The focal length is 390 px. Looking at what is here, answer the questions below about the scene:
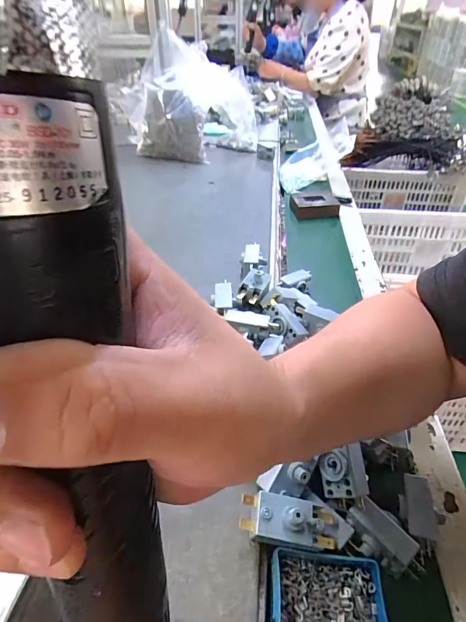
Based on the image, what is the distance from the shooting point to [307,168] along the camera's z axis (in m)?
0.825

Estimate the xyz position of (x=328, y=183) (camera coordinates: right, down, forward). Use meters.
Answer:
(0.203, -0.269, 0.822)

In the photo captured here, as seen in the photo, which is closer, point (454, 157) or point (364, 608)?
point (364, 608)

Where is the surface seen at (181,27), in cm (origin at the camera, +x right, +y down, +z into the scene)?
(-23.5, -129.1, 176.7)

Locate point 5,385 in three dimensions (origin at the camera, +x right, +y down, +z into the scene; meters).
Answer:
(-0.036, 0.012, 0.062)

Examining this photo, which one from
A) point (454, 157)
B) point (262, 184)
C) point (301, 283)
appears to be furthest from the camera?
point (454, 157)

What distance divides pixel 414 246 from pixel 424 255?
0.041 metres

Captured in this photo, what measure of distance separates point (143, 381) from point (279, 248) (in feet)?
1.896

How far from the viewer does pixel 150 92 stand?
773mm

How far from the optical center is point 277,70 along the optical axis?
1.528 metres

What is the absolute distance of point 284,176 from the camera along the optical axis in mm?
812

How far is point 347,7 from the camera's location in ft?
4.717

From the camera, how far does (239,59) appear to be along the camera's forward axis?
1.692 metres

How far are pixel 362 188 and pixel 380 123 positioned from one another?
1.285 metres

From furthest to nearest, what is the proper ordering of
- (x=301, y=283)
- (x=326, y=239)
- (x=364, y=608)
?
(x=326, y=239), (x=301, y=283), (x=364, y=608)

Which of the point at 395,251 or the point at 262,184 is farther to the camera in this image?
the point at 395,251

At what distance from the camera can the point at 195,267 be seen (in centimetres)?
64.7

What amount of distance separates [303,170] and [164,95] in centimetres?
32.1

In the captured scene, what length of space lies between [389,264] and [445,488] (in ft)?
2.818

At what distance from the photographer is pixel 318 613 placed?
250mm

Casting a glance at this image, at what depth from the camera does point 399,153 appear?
131.5 cm

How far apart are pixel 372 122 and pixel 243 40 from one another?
3.489 feet

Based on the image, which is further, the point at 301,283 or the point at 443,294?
the point at 301,283
